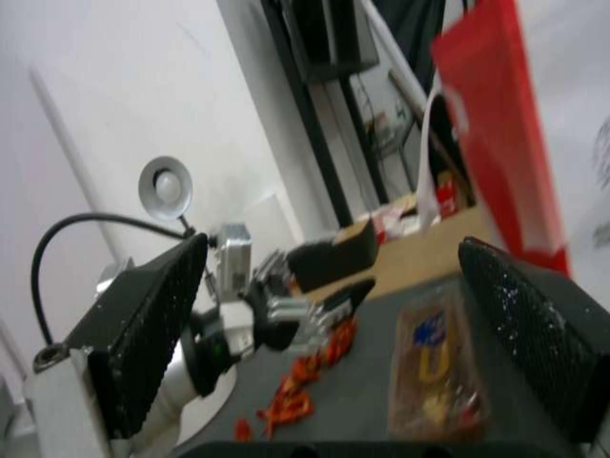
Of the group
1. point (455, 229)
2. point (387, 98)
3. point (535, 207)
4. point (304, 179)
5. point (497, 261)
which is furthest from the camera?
point (387, 98)

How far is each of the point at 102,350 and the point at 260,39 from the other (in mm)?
1081

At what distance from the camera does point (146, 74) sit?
41.84 inches

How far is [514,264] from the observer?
0.095 meters

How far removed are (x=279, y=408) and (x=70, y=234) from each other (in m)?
1.196

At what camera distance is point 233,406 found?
61.0 centimetres

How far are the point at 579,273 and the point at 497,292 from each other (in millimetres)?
155

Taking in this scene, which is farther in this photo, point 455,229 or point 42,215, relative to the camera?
point 42,215

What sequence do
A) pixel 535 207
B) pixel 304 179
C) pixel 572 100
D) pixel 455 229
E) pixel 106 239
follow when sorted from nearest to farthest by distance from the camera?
1. pixel 572 100
2. pixel 535 207
3. pixel 455 229
4. pixel 304 179
5. pixel 106 239

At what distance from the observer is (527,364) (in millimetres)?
88

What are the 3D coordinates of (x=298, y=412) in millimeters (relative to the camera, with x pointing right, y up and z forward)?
(-12, -217, 487)

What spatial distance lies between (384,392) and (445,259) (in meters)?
0.296

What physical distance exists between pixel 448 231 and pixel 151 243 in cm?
109.9

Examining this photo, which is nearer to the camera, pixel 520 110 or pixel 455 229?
pixel 520 110

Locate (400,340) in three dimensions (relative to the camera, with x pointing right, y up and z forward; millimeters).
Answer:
(153, -134, 500)

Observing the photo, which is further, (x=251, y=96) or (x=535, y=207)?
(x=251, y=96)

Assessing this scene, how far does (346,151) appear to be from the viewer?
1314 millimetres

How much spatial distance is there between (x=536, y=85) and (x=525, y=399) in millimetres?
278

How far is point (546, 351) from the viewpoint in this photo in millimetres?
80

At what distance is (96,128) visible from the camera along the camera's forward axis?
4.065ft

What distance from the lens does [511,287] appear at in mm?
93

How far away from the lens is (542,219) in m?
0.203

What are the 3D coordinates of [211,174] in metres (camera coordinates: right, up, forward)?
(-0.326, 0.143, 1.064)
